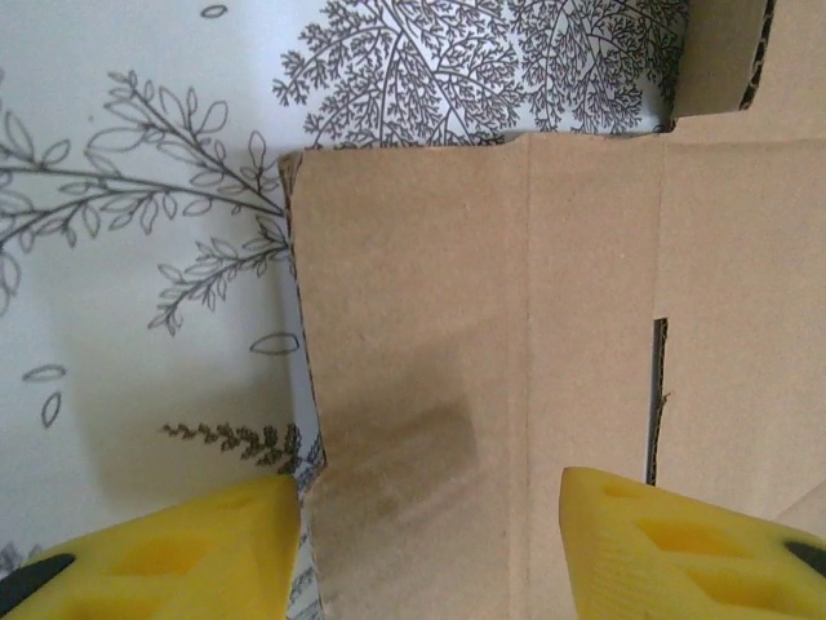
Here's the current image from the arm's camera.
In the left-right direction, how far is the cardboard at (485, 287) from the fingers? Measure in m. 0.013 m to the right
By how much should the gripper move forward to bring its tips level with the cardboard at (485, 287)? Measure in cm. 2.9 cm
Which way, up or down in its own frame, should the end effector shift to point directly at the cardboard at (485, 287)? up
